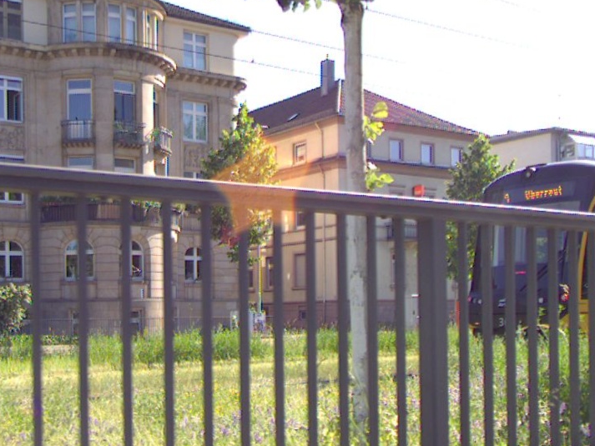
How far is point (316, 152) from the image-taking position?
52.2 metres

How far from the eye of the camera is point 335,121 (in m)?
4.79

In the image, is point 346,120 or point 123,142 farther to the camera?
point 123,142

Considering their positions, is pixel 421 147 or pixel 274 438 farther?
pixel 421 147

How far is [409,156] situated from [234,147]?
35.3m

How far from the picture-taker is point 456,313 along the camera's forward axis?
115 inches

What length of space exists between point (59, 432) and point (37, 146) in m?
35.5

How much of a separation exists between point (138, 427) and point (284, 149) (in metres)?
49.6

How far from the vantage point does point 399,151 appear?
55.1 m

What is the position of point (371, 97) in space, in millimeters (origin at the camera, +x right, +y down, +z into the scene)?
(372, -651, 4760)

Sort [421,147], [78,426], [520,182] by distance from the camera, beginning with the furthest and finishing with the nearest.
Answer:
[421,147] > [520,182] > [78,426]

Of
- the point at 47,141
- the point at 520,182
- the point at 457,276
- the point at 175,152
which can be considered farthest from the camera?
the point at 175,152

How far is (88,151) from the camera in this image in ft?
128

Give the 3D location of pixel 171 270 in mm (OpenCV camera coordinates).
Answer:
(-6490, 2275, 41853)

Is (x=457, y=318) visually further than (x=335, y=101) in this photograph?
No

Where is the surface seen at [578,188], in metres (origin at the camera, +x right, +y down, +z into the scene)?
(4.28, -0.46, 14.24)

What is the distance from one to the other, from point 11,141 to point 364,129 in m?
35.9

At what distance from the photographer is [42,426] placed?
5.71 metres

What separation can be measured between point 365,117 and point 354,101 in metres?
0.11

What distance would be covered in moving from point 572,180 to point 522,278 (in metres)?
11.6

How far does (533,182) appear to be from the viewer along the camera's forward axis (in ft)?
47.5

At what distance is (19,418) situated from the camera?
20.9 feet

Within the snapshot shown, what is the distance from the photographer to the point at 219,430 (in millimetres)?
5308
